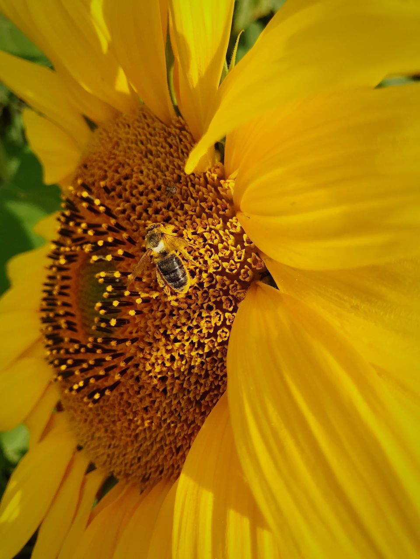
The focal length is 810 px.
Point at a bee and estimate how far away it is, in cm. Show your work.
Position in the image: (164, 259)
Edge pixels: (152, 225), (177, 292)
Size in pixels = sqrt((177 - 152)**2 + (292 - 225)**2) = 72 px
Physical size ~ 1.3 cm
Distance from the camera = focal length * physical size / size in pixels = 810 * 1.3 / 72 = 14.6 cm
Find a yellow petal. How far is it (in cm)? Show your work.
Position in the image: (51, 147)
Edge pixels: (27, 109), (68, 175)
Size in pixels = sqrt((68 - 27)**2 + (175 - 109)**2) = 78 px
Physical size ~ 1.8 cm
Distance from the camera = focal length * physical size / size in pixels = 810 * 1.8 / 78 = 18.7 cm
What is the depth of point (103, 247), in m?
0.161
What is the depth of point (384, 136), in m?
0.112
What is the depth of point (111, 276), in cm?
15.9
